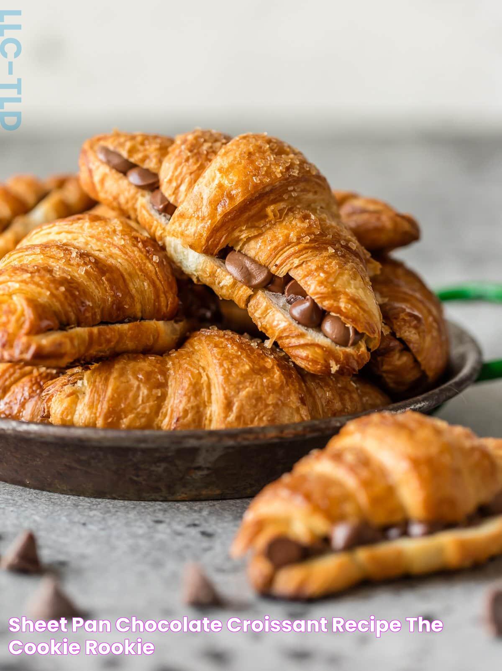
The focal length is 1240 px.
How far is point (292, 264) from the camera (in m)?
0.38
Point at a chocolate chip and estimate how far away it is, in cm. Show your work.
Position in the image: (52, 602)
Edge pixels: (33, 595), (82, 615)
Span in the image = sqrt((82 - 33)**2 + (615 - 595)**2) = 53 px
True span ~ 1.3 cm
Depth = focal length * true span / span in the image = 1240 * 1.3 / 53 = 30.4 cm
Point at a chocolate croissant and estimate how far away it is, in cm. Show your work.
Position in the image: (201, 390)
Edge pixels: (0, 392), (375, 387)
Span in the image = sqrt((375 - 0)**2 + (392 - 387)**2) = 375 px
True span ~ 11.0 cm
Depth = focal length * true span / span in the image = 1240 * 11.0 / 375 = 36.4 cm
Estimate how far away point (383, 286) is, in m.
0.42
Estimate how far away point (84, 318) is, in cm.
35.9
